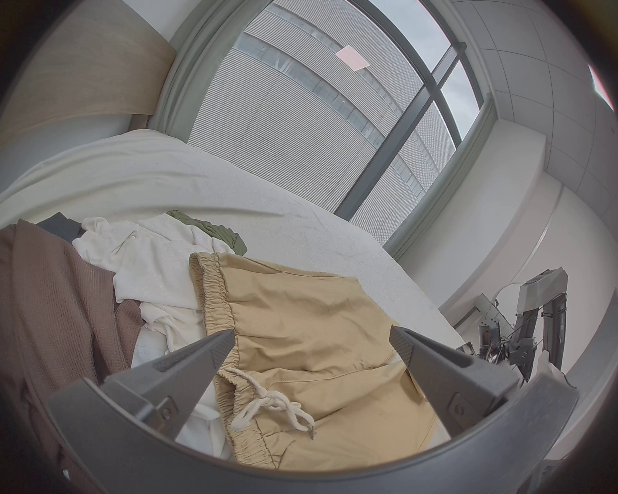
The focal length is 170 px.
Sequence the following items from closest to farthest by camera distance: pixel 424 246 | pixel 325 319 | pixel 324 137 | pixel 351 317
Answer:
pixel 325 319
pixel 351 317
pixel 324 137
pixel 424 246

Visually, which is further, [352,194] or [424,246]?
[424,246]

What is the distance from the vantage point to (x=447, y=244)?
1.600 metres

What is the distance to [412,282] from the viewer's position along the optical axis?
1041mm

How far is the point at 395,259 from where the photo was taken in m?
1.886

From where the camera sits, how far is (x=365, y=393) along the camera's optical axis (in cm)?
18.7

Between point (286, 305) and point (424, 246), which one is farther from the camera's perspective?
point (424, 246)

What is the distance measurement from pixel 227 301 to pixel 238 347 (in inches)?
1.96

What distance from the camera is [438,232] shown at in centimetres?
170.4

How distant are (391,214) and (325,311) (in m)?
1.650

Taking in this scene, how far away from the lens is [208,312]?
13.7 centimetres

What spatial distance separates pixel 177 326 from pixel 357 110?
1533mm

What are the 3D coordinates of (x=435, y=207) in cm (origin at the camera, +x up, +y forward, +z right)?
(45.6, 162.1, 146.2)

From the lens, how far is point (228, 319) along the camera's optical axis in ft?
0.482

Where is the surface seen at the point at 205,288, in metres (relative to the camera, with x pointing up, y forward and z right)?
(-0.042, 0.148, -0.103)

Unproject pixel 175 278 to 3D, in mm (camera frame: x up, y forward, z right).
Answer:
(-35, 154, -150)

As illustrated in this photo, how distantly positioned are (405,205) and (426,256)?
2.242 ft

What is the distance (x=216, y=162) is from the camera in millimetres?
724

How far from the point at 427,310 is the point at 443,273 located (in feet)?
4.038

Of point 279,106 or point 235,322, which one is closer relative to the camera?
point 235,322

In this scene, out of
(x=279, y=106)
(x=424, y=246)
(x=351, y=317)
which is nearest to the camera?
(x=351, y=317)

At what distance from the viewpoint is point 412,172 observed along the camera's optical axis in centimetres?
142.0

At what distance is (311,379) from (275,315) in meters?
0.098
